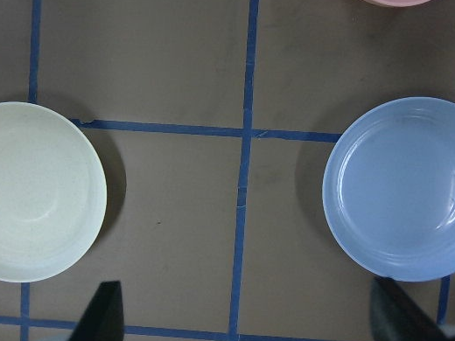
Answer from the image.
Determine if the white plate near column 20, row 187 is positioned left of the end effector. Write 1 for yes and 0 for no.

1

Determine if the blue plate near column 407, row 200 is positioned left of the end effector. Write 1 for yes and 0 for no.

0

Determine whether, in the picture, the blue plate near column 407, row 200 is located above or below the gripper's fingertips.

above

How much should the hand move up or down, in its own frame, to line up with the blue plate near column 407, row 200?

4.1cm down

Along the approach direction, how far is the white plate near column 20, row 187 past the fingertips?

30.5cm

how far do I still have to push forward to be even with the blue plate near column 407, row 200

29.5cm

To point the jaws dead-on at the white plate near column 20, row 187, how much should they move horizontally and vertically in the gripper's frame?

23.5cm left; 2.9cm down

